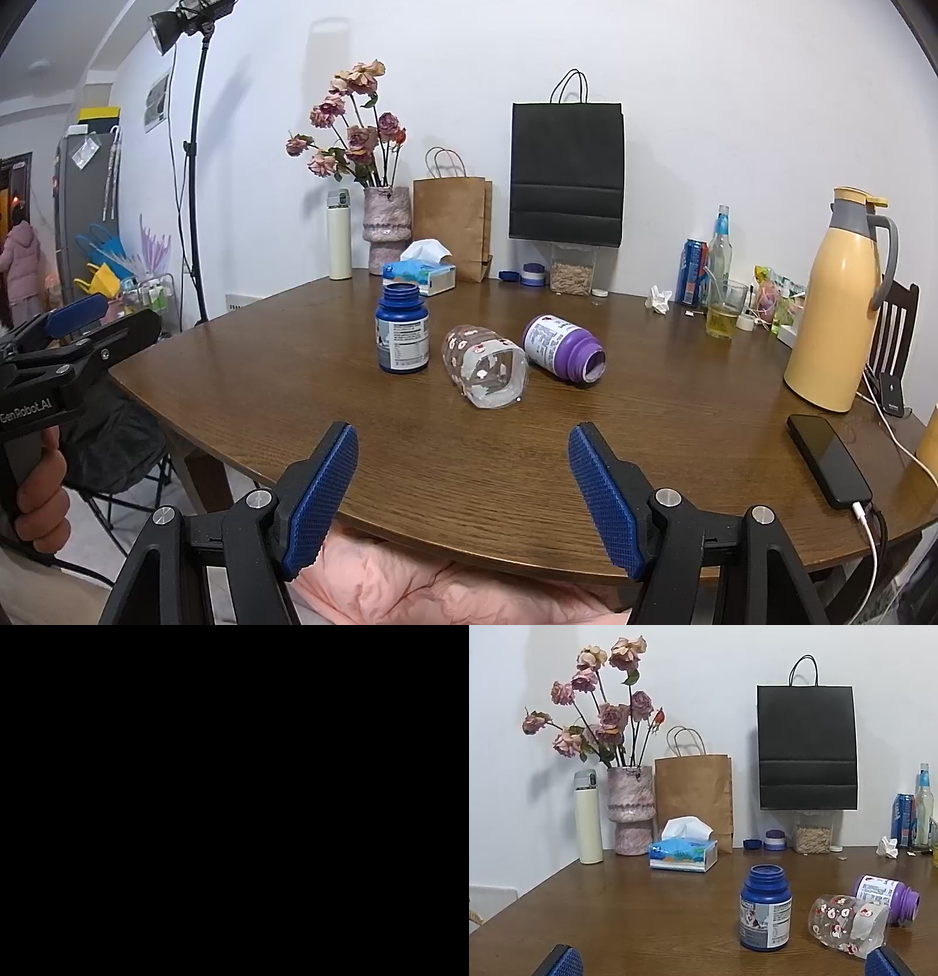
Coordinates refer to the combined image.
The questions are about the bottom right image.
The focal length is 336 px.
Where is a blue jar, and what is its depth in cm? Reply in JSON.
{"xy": [765, 910], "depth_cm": 38.2}
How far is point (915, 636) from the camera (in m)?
0.794
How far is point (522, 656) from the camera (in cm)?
83.8
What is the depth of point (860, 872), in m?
0.703
